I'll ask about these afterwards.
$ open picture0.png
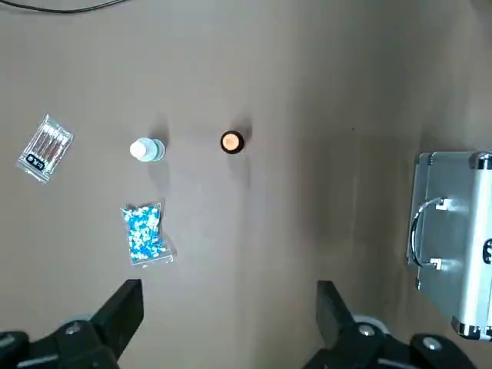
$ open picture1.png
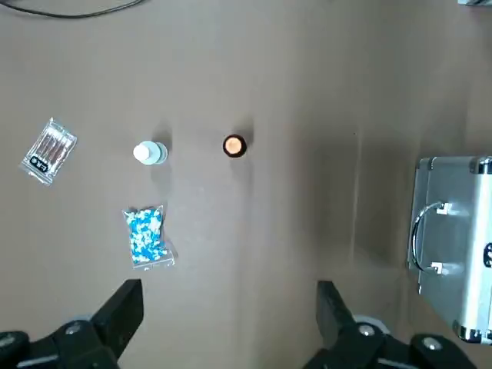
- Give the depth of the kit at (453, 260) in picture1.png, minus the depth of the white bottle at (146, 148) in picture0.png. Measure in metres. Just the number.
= -0.108
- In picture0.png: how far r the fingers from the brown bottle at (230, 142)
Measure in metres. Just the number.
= 0.406
